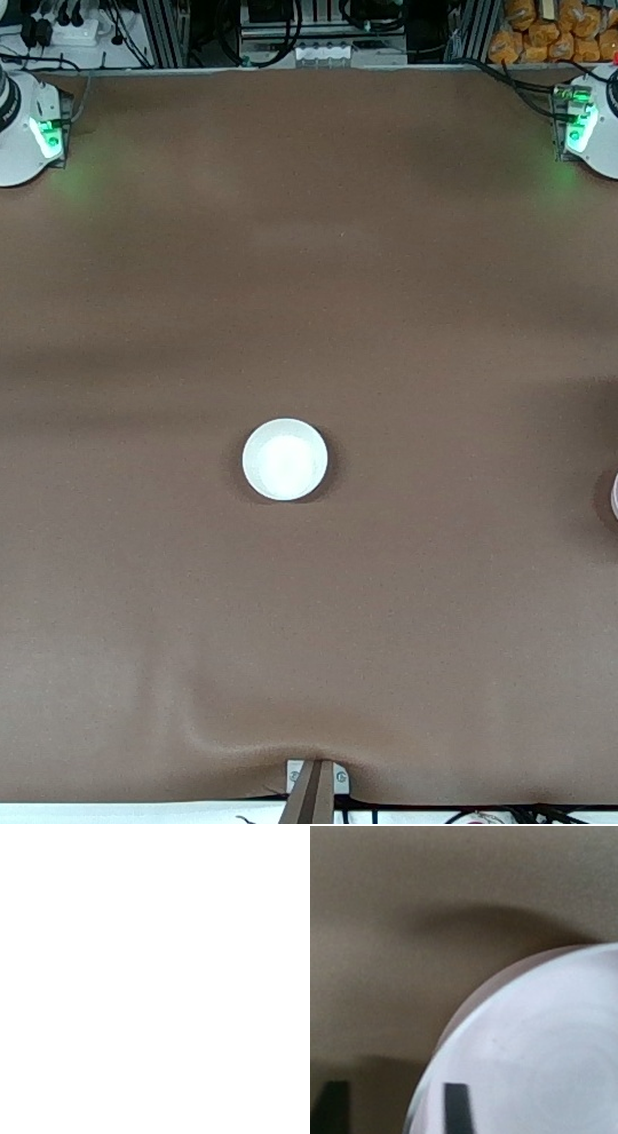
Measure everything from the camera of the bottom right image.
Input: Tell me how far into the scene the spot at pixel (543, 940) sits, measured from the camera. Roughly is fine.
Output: 179 mm
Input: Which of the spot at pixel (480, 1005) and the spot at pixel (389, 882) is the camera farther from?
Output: the spot at pixel (389, 882)
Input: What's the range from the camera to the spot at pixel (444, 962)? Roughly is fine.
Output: 176 mm
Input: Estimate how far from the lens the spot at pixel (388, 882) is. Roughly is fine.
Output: 166 mm
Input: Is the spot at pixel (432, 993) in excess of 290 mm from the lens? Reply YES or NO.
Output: NO
